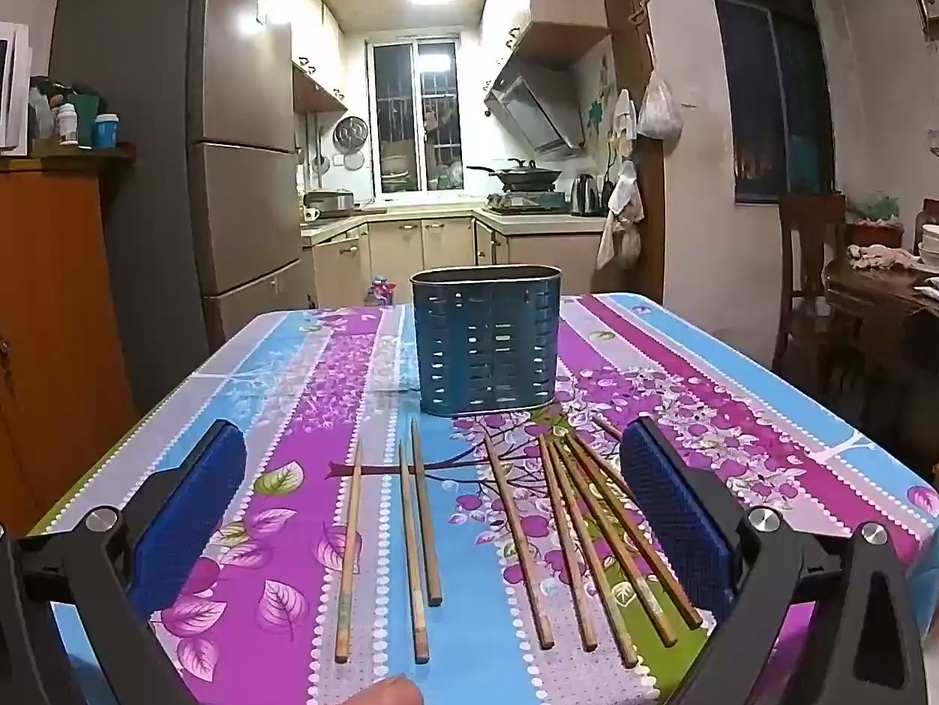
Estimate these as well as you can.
1. Would a gripper nudging the fridge near (x=163, y=27) straight to the image's closest side edge push it right or left?
a. right
b. left
b. left
2. After a quarter turn to the left, which edge would the fridge near (x=163, y=27) be closer to, the top or bottom?
a. bottom
b. top
a. bottom
